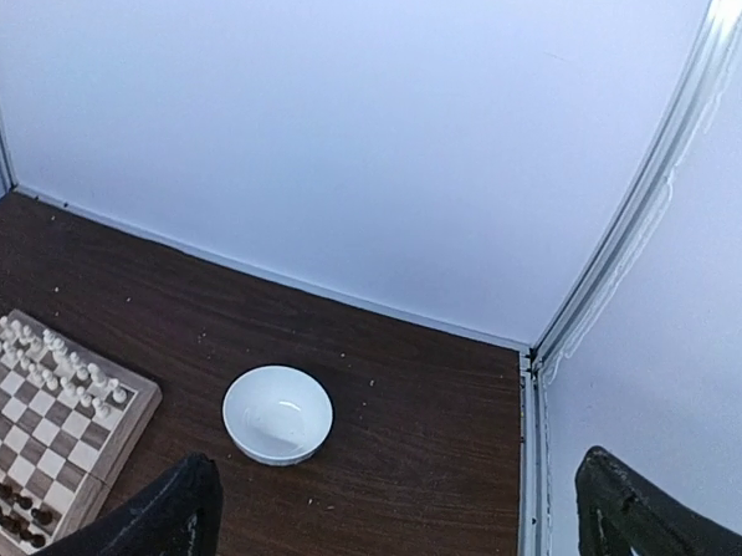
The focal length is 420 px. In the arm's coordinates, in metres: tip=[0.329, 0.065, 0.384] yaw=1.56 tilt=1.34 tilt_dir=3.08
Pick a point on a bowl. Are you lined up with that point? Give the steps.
Bowl: at (276, 416)
Spot straight below the gripper: below the image
Offset right in the image ≈ -0.066 m
Offset up in the image ≈ 0.209 m
Image right, in the arm's axes = (cos(yaw), sin(yaw)) = (cos(1.56), sin(1.56)) = (0.011, 1.000)
Image up, in the arm's axes = (-sin(yaw), cos(yaw)) = (-1.000, 0.011)
Move = offset right * image right + offset up * image up = -0.066 * (0.011, 1.000) + 0.209 * (-1.000, 0.011) = (-0.210, -0.064) m
Goal = tip + move = (0.329, 0.065) + (-0.210, -0.064) = (0.119, 0.001) m
Length of the move = sqrt((-0.210)^2 + (-0.064)^2) = 0.220 m
Lined up (within 0.02 m)? 0.220 >= 0.02, so no
